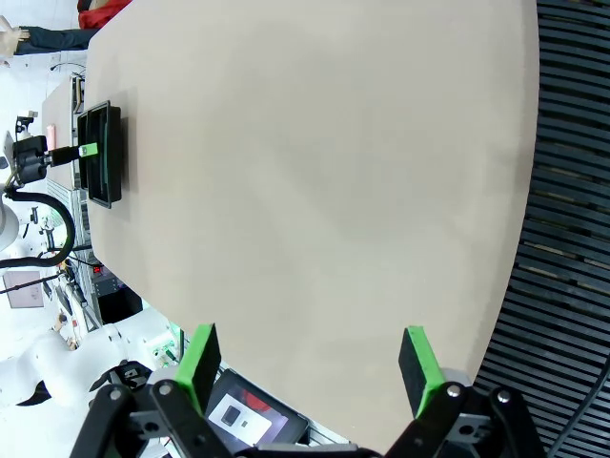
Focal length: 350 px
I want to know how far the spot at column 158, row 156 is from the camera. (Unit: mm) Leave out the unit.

468

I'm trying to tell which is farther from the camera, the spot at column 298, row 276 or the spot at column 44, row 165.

spot at column 44, row 165

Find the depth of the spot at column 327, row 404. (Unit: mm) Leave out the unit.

349

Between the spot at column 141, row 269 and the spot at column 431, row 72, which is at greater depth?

spot at column 141, row 269

